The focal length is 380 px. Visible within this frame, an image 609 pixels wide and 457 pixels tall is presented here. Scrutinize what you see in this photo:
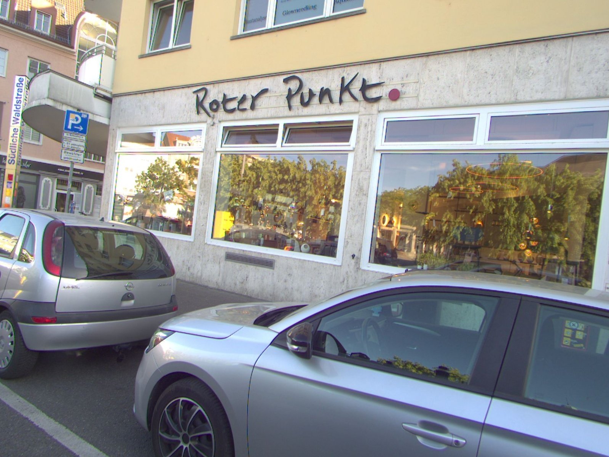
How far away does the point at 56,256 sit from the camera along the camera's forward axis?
3234 mm

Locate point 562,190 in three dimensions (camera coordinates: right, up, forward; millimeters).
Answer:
(7697, 1074, 11453)

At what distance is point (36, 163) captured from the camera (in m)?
23.2

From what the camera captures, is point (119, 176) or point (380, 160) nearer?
point (380, 160)

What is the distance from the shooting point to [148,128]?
944 cm

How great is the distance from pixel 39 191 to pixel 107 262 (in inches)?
983

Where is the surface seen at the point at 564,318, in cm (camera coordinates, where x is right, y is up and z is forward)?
(108, -36, 159)

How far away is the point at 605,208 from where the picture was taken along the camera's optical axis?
583cm

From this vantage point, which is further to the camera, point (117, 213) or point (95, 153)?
point (95, 153)

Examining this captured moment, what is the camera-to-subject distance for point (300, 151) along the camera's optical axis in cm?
715

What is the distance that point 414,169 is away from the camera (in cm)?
1154

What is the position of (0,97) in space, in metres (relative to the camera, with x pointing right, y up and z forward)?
(-18.09, 7.49, 22.04)

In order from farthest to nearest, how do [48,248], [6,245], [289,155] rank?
[289,155]
[6,245]
[48,248]

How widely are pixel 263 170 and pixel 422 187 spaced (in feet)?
26.2

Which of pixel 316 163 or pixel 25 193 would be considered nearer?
pixel 316 163

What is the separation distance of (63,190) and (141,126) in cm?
1974

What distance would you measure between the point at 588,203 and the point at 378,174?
4.42 m

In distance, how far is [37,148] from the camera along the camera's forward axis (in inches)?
918

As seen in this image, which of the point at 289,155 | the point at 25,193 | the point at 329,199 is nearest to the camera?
the point at 289,155

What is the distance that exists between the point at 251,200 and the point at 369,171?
46.3 ft

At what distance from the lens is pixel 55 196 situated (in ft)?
79.3

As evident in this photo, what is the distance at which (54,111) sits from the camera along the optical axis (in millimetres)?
9492

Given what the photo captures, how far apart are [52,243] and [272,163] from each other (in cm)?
1230
